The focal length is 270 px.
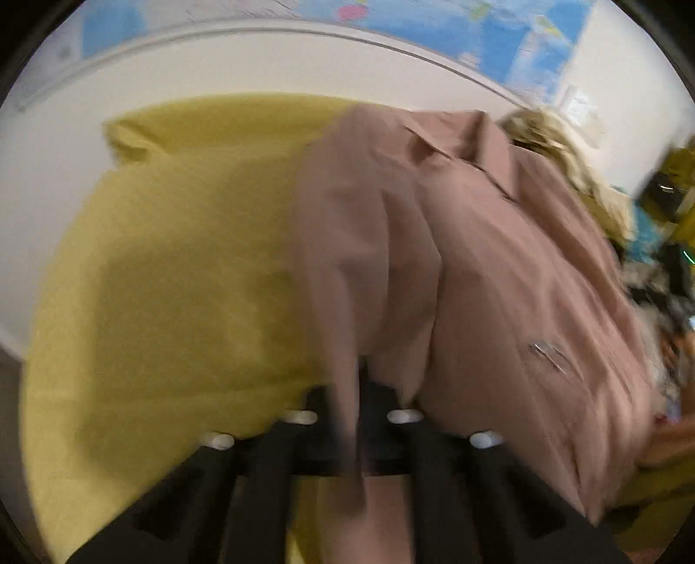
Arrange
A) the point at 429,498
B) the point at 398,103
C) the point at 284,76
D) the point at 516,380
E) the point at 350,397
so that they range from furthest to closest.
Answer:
the point at 398,103, the point at 284,76, the point at 516,380, the point at 350,397, the point at 429,498

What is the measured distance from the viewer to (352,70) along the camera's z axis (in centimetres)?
24.8

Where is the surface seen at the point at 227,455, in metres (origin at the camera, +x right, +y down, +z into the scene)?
(-0.035, 0.045, 0.061)

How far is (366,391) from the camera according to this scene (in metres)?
0.097

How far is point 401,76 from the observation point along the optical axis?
0.262 metres

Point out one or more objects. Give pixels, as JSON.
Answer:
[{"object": "large dusty-pink collared shirt", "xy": [499, 242]}]

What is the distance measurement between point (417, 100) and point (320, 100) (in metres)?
0.140

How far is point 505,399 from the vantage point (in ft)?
0.376

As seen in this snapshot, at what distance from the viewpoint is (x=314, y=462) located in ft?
0.220

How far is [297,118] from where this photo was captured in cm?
27.8

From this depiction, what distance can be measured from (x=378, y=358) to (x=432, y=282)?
5.0 cm

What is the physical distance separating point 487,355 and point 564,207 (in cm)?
29.1

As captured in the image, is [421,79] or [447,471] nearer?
[447,471]

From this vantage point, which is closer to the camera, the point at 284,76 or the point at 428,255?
the point at 428,255

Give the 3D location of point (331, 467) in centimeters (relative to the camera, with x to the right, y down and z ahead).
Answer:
(-0.5, 5.0, 6.7)

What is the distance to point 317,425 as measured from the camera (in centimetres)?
8.0

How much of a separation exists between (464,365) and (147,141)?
15.77 inches

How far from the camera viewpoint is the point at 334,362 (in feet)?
0.328
